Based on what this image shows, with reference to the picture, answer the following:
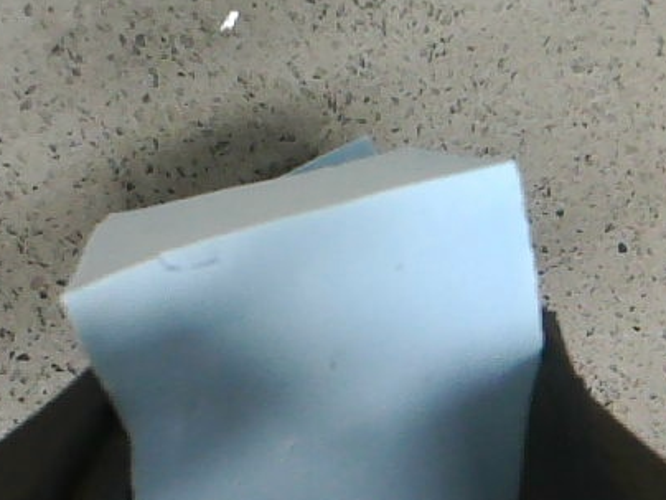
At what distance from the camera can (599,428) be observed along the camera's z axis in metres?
0.10

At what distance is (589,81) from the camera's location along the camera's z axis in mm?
248

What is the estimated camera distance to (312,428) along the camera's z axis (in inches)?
4.24

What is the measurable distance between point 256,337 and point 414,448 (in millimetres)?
28

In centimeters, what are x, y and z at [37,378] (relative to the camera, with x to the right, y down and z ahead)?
(-7.8, 3.4, 21.5)

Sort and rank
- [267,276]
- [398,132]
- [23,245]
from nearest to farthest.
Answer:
1. [267,276]
2. [23,245]
3. [398,132]

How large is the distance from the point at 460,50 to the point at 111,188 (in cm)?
10.9

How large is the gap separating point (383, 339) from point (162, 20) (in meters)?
0.15

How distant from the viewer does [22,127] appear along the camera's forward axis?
21.5 centimetres

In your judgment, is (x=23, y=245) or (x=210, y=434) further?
(x=23, y=245)

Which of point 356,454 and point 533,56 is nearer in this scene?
point 356,454

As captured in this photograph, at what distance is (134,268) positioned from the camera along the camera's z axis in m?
0.10

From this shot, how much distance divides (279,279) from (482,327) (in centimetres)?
2.9

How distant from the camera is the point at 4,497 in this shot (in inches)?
3.12

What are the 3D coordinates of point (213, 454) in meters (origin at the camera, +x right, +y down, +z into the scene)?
(-0.015, 0.026, 0.106)

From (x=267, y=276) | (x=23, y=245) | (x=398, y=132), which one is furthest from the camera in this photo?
(x=398, y=132)

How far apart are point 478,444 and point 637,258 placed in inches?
6.21

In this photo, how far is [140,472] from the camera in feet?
0.34

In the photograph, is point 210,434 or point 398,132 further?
point 398,132

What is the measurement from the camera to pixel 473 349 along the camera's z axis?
11.1 cm

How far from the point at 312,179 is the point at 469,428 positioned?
0.148 ft

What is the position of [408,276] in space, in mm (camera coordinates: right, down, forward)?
(10, 3, 107)

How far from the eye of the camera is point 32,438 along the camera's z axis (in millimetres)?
91
